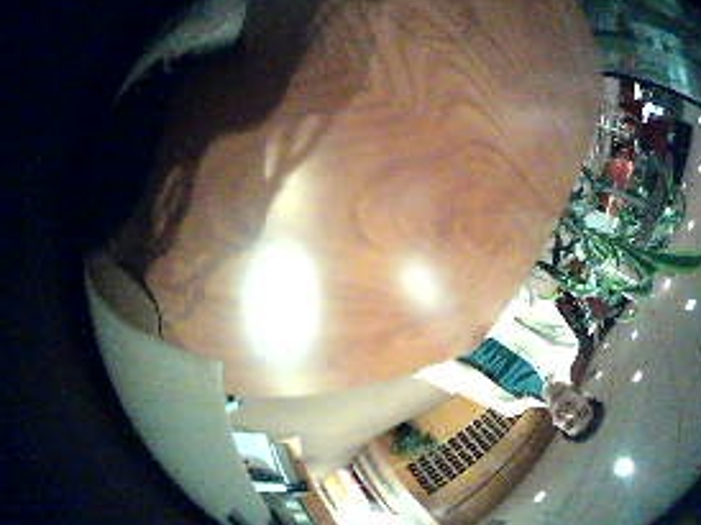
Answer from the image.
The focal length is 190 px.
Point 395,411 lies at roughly 2577 mm from the camera.
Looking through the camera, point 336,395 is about 1811 mm away.
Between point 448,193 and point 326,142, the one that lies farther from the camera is point 448,193.
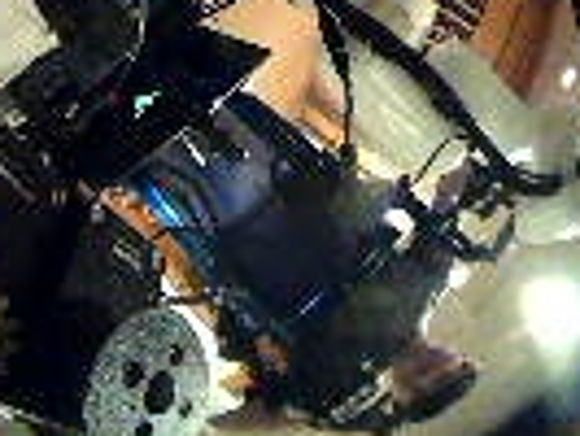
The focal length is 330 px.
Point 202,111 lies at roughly 403 mm from the camera.
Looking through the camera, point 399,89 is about 346 mm away.
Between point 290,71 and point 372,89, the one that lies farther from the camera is point 290,71.
